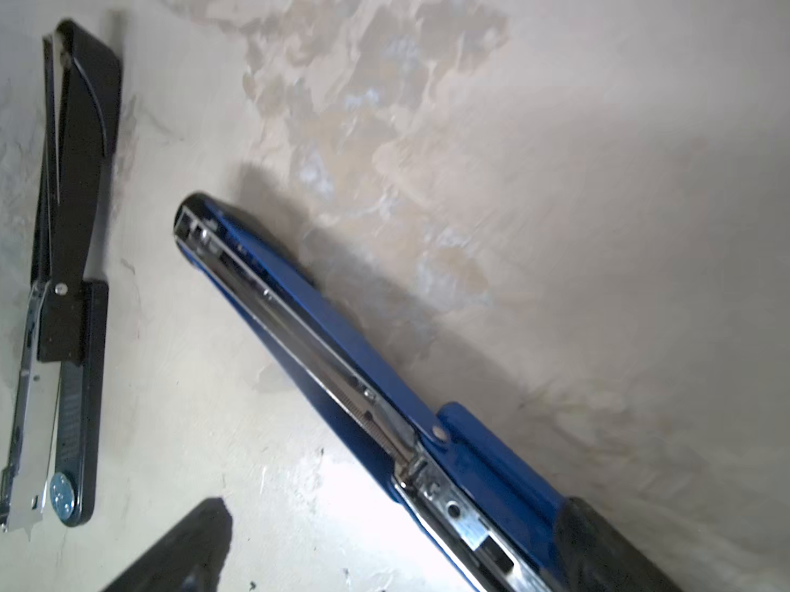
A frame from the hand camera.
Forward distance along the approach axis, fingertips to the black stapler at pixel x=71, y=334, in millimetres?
135 mm.
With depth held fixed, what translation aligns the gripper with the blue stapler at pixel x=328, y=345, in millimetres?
Left by 21 mm and up by 20 mm.
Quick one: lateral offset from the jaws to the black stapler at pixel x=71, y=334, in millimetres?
Left by 194 mm.
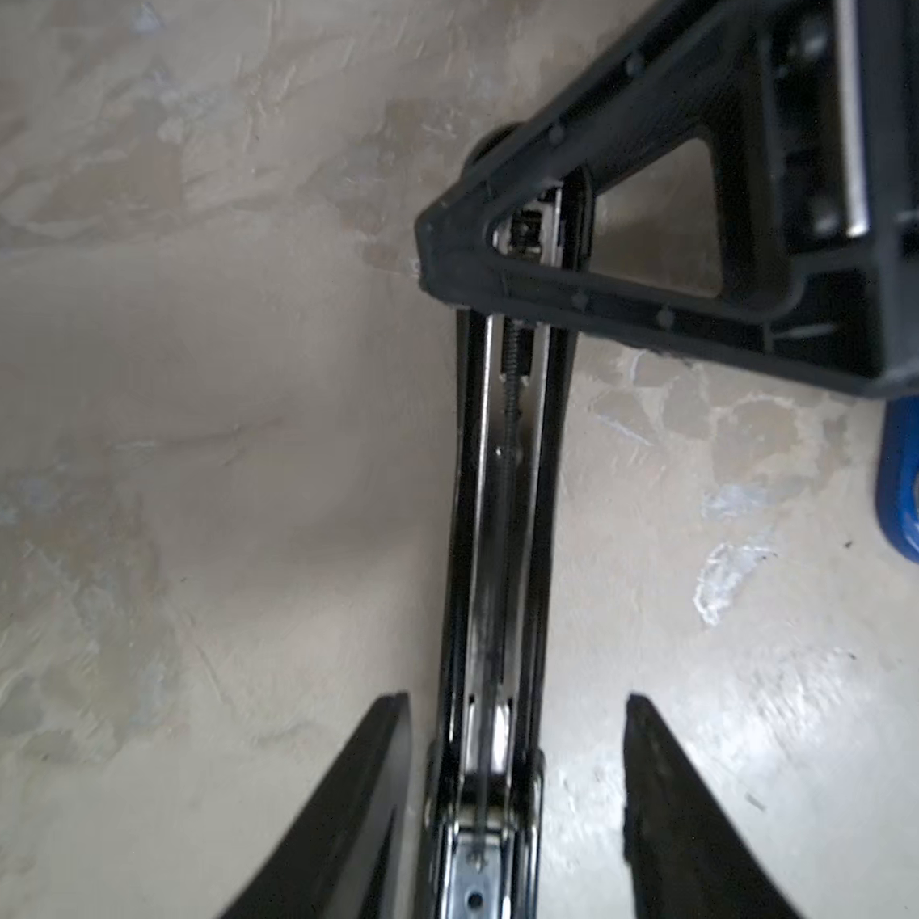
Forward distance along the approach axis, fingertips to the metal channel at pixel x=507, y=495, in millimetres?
48 mm.
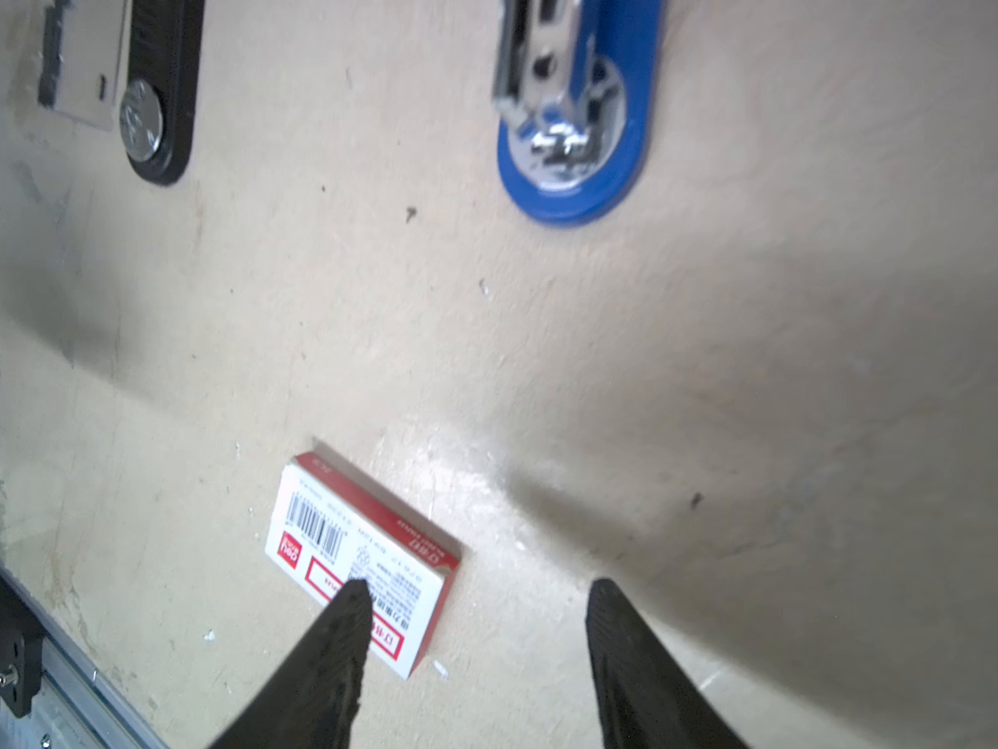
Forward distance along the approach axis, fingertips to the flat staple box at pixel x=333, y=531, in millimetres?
44 mm.
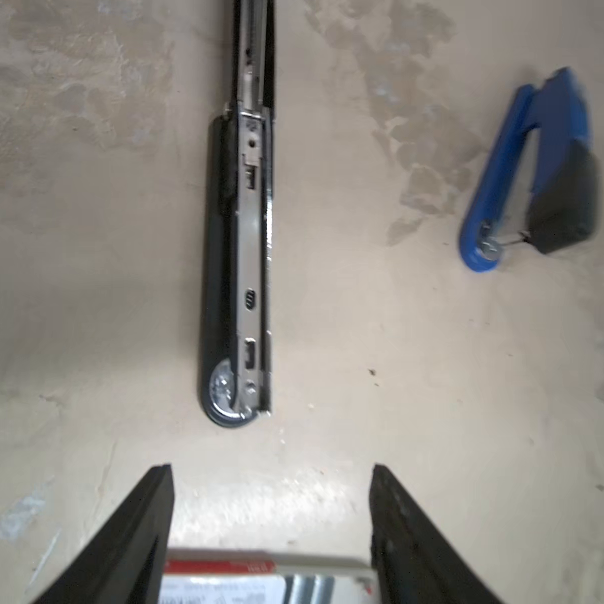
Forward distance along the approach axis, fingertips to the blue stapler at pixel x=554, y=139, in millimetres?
174 mm.
